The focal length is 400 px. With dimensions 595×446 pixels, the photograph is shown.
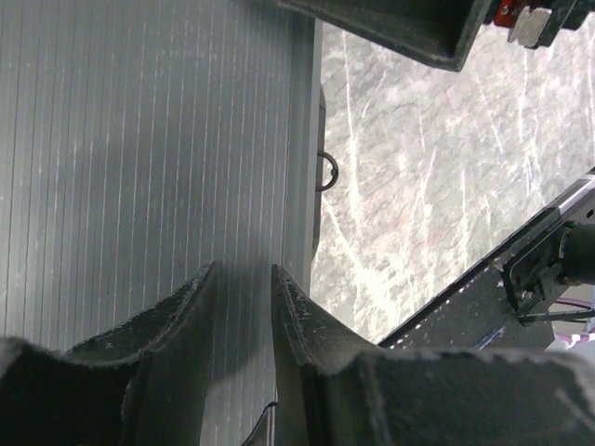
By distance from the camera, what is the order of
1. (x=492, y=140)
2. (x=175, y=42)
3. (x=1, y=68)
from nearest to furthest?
(x=1, y=68)
(x=175, y=42)
(x=492, y=140)

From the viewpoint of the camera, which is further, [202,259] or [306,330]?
[202,259]

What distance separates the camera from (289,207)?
0.176 metres

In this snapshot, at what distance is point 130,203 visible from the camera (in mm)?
136

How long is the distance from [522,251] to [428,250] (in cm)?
12.9

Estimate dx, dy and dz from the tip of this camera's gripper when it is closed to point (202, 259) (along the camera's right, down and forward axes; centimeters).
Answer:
(-1.6, -0.4, 0.3)

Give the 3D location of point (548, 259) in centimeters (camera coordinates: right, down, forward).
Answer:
(25.6, 3.8, 43.4)

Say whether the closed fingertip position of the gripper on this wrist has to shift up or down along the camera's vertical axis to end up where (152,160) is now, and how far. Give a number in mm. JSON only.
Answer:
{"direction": "up", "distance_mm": 41}

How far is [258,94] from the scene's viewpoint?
16.5 cm

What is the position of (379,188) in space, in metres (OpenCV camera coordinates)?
(0.065, -0.028, 0.328)

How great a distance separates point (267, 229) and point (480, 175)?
0.294 meters

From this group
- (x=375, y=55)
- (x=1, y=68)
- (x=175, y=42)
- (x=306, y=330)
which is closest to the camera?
(x=306, y=330)

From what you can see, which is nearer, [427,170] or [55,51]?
[55,51]

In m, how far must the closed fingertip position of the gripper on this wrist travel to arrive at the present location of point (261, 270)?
0.019

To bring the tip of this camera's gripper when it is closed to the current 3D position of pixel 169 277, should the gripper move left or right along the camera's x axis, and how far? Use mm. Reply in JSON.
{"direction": "left", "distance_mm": 26}

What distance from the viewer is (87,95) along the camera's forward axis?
5.04 inches

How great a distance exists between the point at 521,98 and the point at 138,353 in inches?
18.20

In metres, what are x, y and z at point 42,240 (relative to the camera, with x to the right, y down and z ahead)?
(-0.082, 0.006, 0.121)

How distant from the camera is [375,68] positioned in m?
0.323

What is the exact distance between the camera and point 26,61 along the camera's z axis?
0.118 m

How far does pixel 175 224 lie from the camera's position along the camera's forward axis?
0.145 meters

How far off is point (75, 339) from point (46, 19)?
0.344 ft

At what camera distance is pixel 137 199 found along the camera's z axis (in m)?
0.137

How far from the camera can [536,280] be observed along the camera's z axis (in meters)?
0.420

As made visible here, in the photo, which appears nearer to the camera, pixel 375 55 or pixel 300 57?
pixel 300 57

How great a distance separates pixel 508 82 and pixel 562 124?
103mm

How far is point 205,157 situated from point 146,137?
0.023 metres
